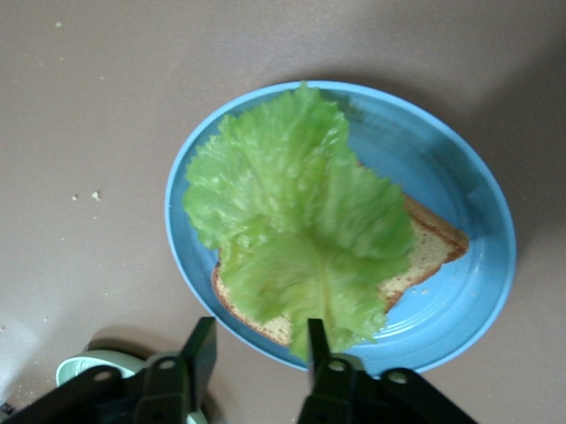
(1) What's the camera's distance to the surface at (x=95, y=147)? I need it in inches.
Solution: It's 9.4 in away.
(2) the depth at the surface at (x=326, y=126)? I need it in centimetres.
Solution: Its depth is about 15.4 cm.
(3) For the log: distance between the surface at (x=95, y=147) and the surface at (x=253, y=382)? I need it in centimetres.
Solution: Best guess: 24.1 cm.
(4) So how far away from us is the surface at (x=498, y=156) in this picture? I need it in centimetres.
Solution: About 16.2 cm from the camera.
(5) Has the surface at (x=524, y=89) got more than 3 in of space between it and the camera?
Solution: yes
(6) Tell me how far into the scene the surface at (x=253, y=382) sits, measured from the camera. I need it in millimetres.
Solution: 316 mm, roughly.
